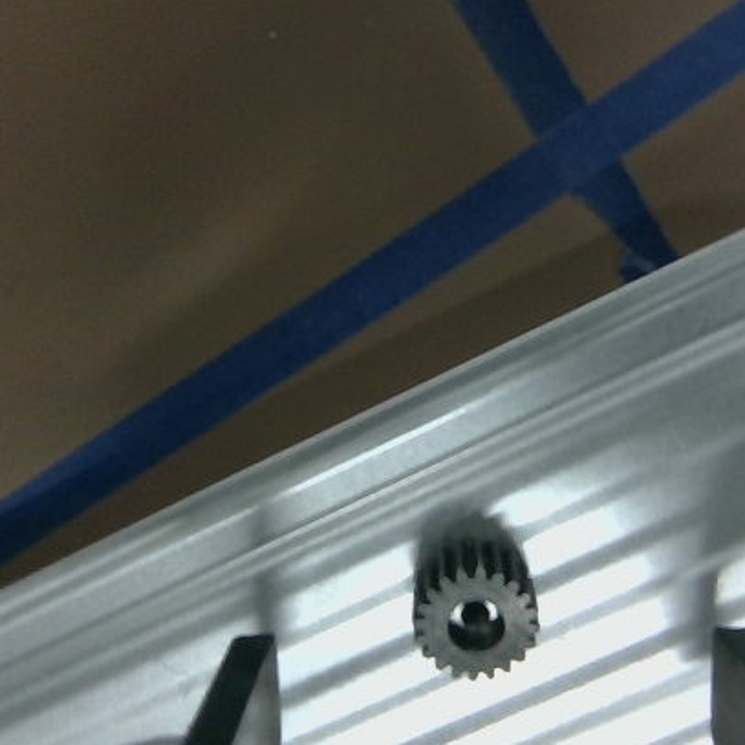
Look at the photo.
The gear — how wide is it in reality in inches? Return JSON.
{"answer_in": 0.8}
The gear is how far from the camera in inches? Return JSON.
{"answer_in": 5.8}
